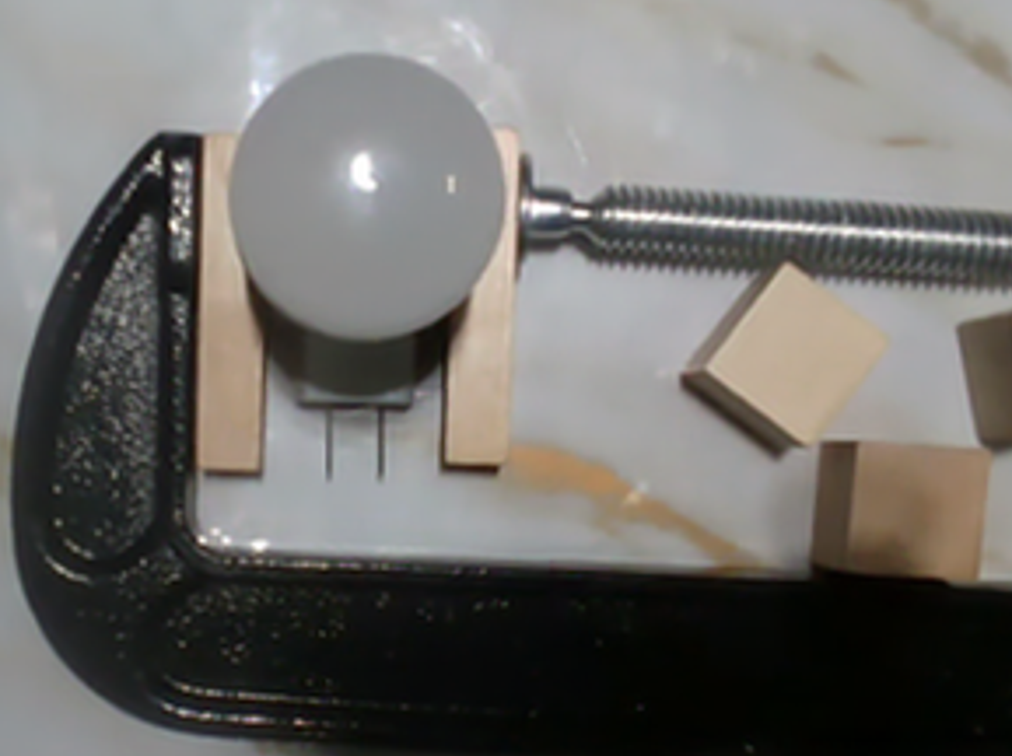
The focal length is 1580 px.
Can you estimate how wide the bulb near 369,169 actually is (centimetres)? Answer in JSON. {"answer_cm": 4.8}
